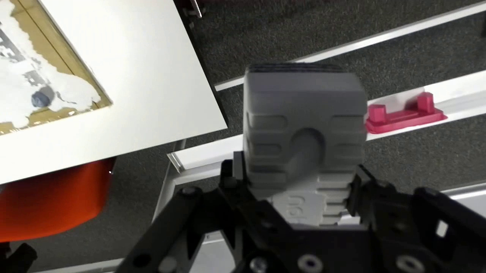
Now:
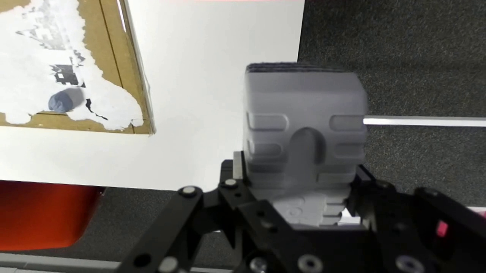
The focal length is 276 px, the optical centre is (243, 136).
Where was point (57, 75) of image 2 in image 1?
[30, 80]
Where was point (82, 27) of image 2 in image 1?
[28, 38]
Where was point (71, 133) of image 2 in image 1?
[59, 122]
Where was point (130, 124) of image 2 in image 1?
[92, 102]
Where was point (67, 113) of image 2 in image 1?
[49, 107]
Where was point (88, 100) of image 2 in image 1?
[57, 92]
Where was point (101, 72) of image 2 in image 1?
[55, 68]
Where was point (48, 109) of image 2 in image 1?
[34, 108]
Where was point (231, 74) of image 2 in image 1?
[139, 38]
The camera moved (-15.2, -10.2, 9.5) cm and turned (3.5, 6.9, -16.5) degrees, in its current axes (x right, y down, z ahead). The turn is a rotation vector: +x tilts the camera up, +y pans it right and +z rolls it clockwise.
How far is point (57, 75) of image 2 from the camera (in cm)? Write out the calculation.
Match in image 1: (30, 80)
Lens distortion: small
With the camera's turn undone = (30, 80) rotated by (-3.5, -6.9, 16.5) degrees = (2, 24)
Shift in x = 2 - 57 = -55 px
Pixels from centre = 2 - 243 = -241 px
Depth = (focal length * move right - pixels from centre * move ahead) / shift = (276 * (-15.2) - (-241) * 9.5) / (-55) = (-4195.2 - (-2289.5)) / (-55) = -1905.7 / (-55) = 34.6 cm
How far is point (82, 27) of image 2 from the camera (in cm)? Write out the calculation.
Match in image 1: (28, 38)
Lens distortion: small
With the camera's turn undone = (28, 38) rotated by (-3.5, -6.9, 16.5) degrees = (15, -18)
Shift in x = 15 - 82 = -67 px
Pixels from centre = 15 - 243 = -228 px
Depth = (focal length * move right - pixels from centre * move ahead) / shift = (276 * (-15.2) - (-228) * 9.5) / (-67) = (-4195.2 - (-2166)) / (-67) = -2029.2 / (-67) = 30.3 cm
